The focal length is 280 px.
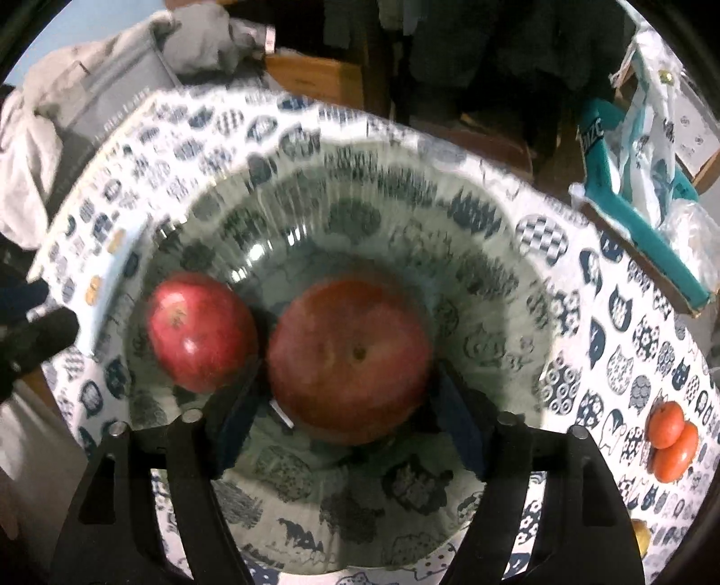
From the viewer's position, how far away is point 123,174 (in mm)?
247

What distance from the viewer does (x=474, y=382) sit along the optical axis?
0.14m

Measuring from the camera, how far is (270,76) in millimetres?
604

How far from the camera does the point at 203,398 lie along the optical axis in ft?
0.56

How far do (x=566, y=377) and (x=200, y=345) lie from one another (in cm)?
21.0

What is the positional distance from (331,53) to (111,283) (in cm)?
68.3

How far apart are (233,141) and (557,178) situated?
0.47 metres

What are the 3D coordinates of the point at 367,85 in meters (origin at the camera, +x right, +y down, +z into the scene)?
(0.046, -0.485, 0.523)

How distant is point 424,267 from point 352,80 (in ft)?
1.93

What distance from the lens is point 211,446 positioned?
64 millimetres

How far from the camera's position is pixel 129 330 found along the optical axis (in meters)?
0.15

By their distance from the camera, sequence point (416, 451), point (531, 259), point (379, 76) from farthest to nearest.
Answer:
point (379, 76)
point (531, 259)
point (416, 451)

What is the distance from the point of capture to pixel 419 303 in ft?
0.55

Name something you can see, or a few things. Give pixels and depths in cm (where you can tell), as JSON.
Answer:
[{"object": "tablecloth", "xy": [630, 360]}, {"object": "big apple", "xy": [351, 355], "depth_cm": 9.7}, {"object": "shiny apple", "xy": [202, 330], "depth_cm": 12.9}, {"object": "bowl", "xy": [252, 251], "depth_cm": 20.4}, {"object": "oranges", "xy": [672, 434]}]

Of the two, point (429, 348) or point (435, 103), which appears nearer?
point (429, 348)

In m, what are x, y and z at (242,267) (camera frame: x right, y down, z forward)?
(-0.080, -0.018, 0.201)

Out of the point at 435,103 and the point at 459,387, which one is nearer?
the point at 459,387

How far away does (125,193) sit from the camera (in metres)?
0.24
